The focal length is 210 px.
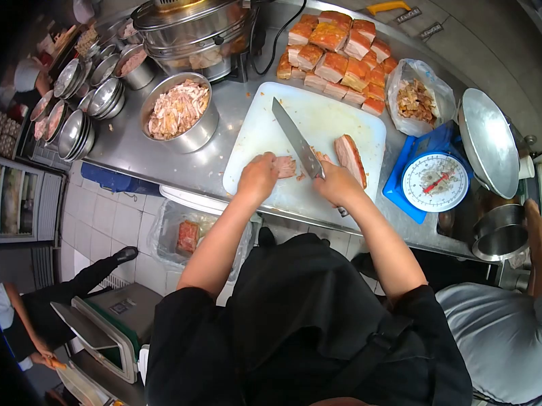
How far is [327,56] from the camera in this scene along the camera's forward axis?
45.5cm

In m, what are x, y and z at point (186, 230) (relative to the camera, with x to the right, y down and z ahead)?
(-0.592, 0.188, 1.351)

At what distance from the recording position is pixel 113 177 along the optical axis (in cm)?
83.0

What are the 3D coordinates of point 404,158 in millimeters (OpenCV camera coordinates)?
(403, -139, 530)

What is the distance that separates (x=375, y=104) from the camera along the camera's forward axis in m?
0.522

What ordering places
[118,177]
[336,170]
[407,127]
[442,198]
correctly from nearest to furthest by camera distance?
[336,170]
[442,198]
[407,127]
[118,177]

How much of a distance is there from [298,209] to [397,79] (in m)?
0.529

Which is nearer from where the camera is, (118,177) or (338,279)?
(338,279)

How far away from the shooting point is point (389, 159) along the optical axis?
554mm

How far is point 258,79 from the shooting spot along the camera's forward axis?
57.4 centimetres

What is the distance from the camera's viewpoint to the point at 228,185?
0.500 m

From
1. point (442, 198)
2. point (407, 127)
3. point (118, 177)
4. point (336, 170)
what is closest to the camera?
point (336, 170)

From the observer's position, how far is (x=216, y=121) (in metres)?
0.526

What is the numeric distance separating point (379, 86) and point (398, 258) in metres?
0.544

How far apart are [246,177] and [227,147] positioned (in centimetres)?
18.7

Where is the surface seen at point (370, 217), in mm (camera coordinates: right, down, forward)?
(175, 25, 337)

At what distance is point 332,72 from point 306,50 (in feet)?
0.324

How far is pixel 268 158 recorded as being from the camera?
1.426 ft

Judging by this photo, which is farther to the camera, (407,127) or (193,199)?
(193,199)

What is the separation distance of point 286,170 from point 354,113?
27.1cm

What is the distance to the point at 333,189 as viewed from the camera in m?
0.367

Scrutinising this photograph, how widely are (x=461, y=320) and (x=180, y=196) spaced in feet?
4.167

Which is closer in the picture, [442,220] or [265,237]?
[442,220]
